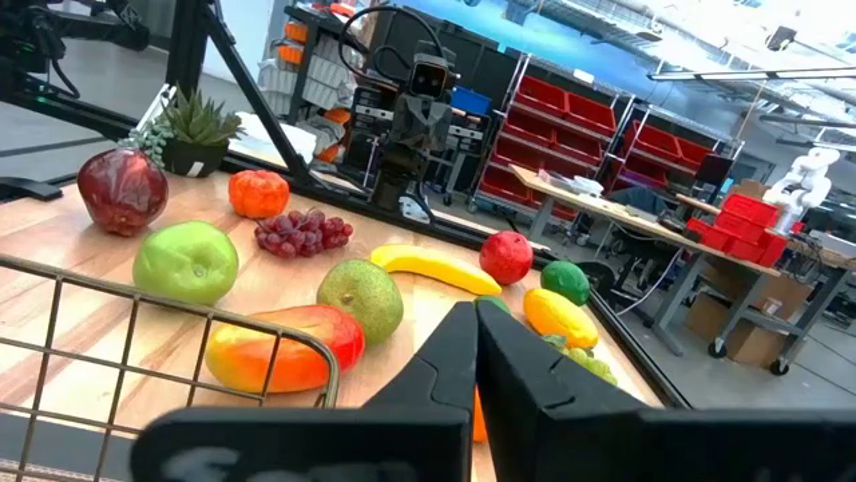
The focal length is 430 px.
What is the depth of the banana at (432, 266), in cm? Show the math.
Physical size ≈ 17.4 cm
Opposite edges: (373, 251), (496, 282)
Apparent size = sqrt((496 - 373)^2 + (282 - 251)^2) = 127 px
Depth = focal length * physical size / apparent size = 430 * 17.4 / 127 = 58.9 cm
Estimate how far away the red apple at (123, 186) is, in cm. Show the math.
Physical size ≈ 7.5 cm
Opposite edges: (92, 218), (149, 161)
Apparent size = sqrt((149 - 92)^2 + (218 - 161)^2) = 81 px
Depth = focal length * physical size / apparent size = 430 * 7.5 / 81 = 39.8 cm
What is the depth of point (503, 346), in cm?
7.9
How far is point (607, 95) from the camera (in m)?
4.55
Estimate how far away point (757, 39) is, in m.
4.29
